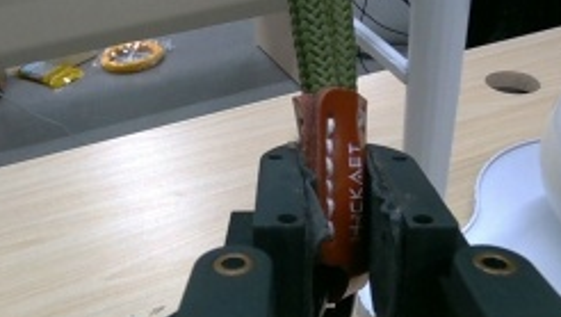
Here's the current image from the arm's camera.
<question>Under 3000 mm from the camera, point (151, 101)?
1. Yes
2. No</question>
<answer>1.</answer>
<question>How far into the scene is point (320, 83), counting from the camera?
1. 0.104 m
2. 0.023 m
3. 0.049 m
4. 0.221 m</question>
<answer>1.</answer>
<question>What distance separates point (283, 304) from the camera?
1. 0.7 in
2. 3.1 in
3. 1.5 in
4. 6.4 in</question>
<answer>2.</answer>
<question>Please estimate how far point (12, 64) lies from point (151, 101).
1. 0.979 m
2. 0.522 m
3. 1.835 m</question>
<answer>2.</answer>
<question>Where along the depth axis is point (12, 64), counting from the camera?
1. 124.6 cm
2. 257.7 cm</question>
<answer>1.</answer>
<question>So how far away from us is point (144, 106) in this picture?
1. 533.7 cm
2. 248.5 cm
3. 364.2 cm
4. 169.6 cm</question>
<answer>4.</answer>
